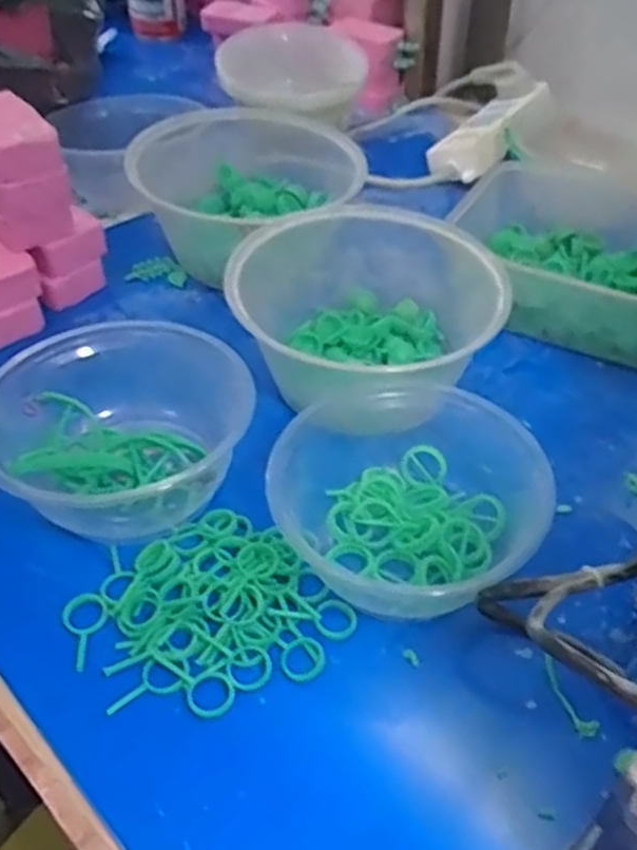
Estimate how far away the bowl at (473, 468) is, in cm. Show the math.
Edges: (266, 500), (556, 500)
Physical size: about 15.2 cm
Apparent size = 556 - 266 = 290 px
Focal length: about 770 px
Distance from the camera = focal length * physical size / apparent size = 770 * 15.2 / 290 = 40.4 cm
